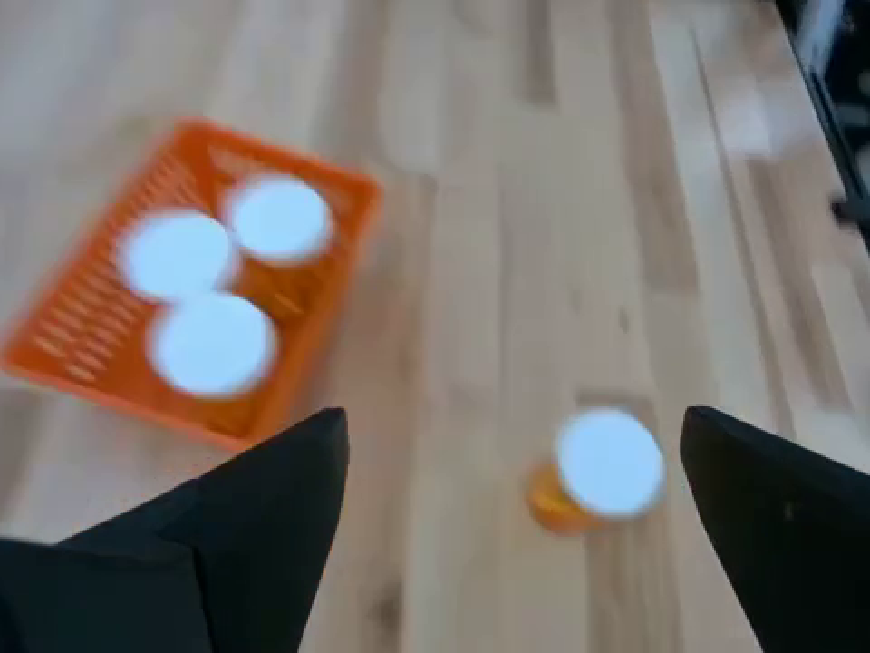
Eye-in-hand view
- If the camera were centred on the white cap at (611, 465) and should pan to centre the round cap at (176, 254), which pan direction would be an error, right or left? Format: JSON
- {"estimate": "right"}
- Tap the round cap at (176, 254) on its side nearest the white cap at (611, 465). Does it scoot right or left as the camera sees it? Format: JSON
- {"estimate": "left"}
- Scanning this photo from top to bottom, which of the round cap at (176, 254) or the white cap at (611, 465) do you reach last? Format: JSON
- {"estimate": "the white cap"}
